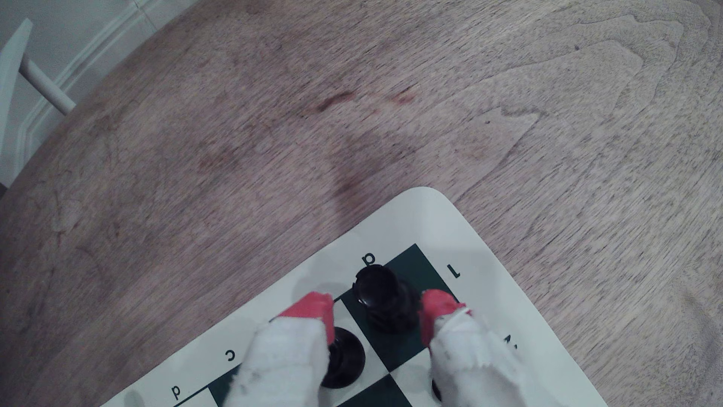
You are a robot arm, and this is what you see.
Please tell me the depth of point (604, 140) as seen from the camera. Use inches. The camera is 7.4 inches from point (604, 140).
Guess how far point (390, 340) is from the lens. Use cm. Around 17.6 centimetres.
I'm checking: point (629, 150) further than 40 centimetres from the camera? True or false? false
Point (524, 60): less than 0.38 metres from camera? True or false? true
